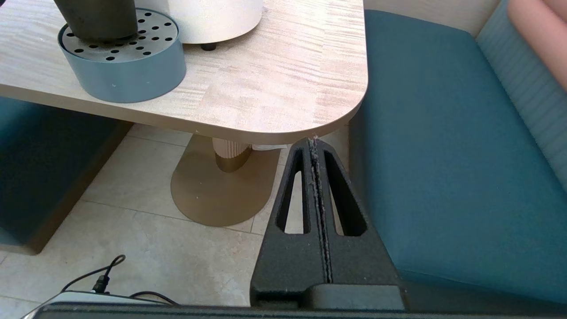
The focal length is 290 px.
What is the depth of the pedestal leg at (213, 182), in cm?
116.3
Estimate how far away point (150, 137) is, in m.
1.225
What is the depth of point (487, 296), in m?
0.553
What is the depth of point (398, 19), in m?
1.158
